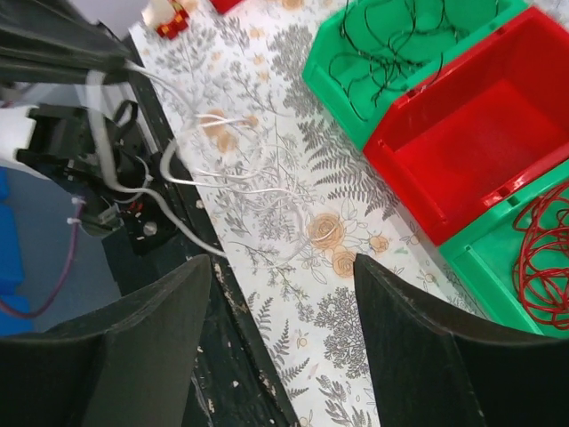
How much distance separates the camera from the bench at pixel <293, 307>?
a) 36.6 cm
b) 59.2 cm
a
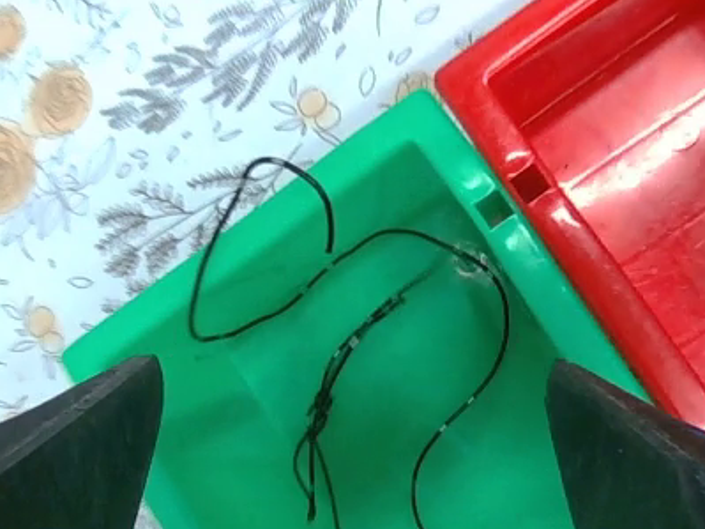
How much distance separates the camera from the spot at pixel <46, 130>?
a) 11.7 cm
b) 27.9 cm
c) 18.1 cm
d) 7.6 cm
b
